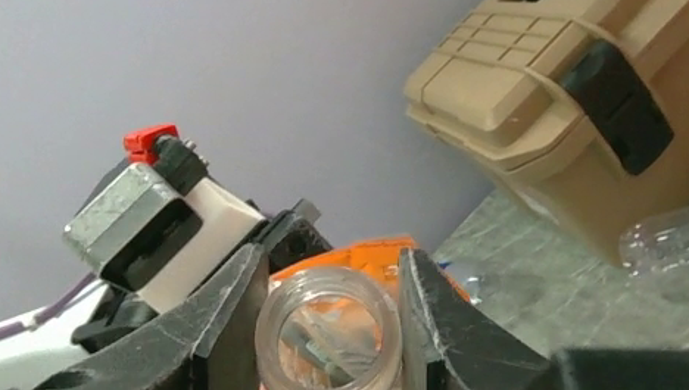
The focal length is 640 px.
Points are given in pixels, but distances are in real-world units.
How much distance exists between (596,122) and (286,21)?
384 millimetres

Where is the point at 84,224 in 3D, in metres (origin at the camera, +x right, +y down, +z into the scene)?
(-0.098, 0.011, 0.245)

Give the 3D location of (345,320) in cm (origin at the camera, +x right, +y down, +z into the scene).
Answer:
(0.0, 2.5, 12.6)

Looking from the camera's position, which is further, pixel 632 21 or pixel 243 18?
pixel 243 18

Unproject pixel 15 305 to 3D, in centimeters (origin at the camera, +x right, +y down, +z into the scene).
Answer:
(-37.8, 12.6, 74.4)

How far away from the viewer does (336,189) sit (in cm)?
79.2

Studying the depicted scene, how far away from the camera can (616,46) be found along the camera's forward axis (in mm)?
464

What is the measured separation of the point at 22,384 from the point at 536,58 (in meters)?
0.437

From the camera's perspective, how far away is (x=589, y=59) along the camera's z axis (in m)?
0.469

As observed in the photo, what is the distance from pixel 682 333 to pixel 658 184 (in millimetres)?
125

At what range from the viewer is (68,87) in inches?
27.19

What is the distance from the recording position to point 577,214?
53.0 cm

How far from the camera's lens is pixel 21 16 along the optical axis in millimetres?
662

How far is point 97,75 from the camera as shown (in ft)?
2.277

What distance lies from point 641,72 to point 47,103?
58.5cm

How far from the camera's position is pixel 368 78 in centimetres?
76.3

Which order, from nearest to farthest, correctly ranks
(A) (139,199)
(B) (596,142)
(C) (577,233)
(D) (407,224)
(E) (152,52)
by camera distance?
1. (A) (139,199)
2. (B) (596,142)
3. (C) (577,233)
4. (E) (152,52)
5. (D) (407,224)

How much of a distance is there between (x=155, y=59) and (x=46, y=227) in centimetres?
22.6

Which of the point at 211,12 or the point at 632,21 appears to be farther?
the point at 211,12

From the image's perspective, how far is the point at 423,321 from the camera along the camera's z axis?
0.317 ft

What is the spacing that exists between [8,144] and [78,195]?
0.292 feet

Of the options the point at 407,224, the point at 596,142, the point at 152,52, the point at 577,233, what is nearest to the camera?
the point at 596,142

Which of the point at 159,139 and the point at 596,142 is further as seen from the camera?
the point at 596,142
